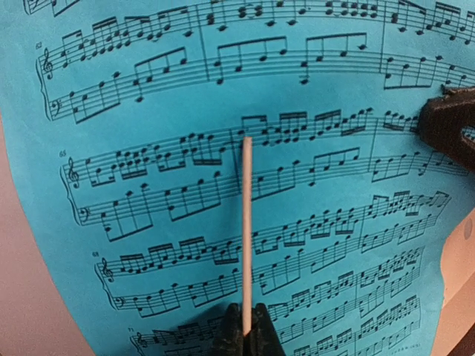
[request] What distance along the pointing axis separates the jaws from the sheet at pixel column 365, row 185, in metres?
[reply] 0.023 m
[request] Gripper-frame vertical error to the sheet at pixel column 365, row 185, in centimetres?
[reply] up by 4.8 cm
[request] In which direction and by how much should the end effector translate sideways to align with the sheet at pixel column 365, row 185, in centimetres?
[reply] right by 4.8 cm
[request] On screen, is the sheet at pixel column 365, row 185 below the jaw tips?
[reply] no
